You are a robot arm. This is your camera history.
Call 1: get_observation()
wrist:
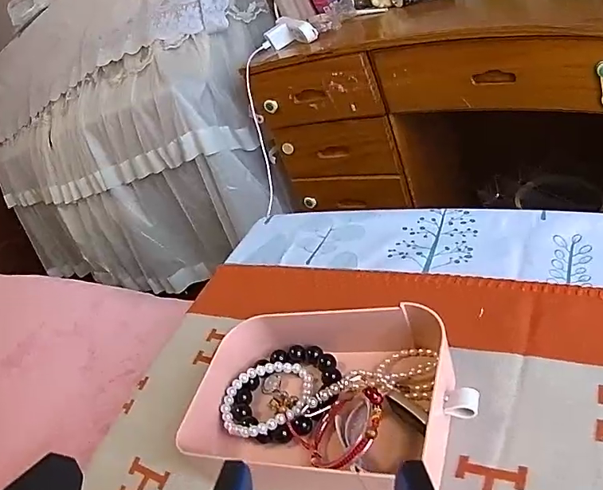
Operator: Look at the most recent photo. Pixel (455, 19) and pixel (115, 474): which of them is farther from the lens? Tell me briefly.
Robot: Of pixel (455, 19) and pixel (115, 474), the one with the larger depth is pixel (455, 19).
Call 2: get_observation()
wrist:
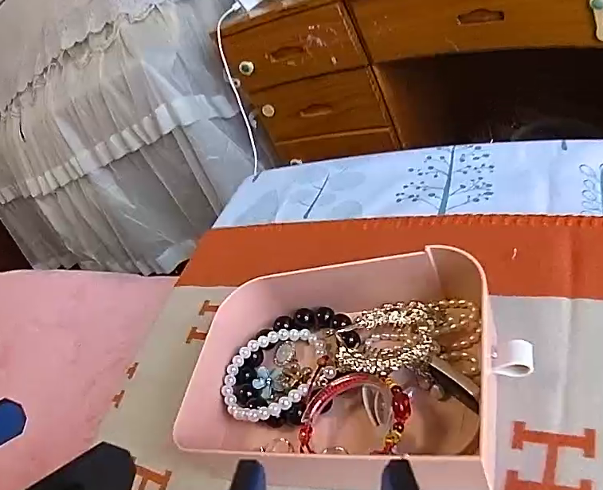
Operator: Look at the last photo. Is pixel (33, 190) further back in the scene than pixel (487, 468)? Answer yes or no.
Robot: Yes
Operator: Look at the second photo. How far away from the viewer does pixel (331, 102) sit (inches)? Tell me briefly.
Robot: From the lens, pixel (331, 102) is about 42.4 inches away.
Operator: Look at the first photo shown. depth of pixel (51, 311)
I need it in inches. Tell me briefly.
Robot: Pixel (51, 311) has a depth from the camera of 37.6 inches.
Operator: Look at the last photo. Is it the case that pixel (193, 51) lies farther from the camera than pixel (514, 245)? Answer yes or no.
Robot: Yes
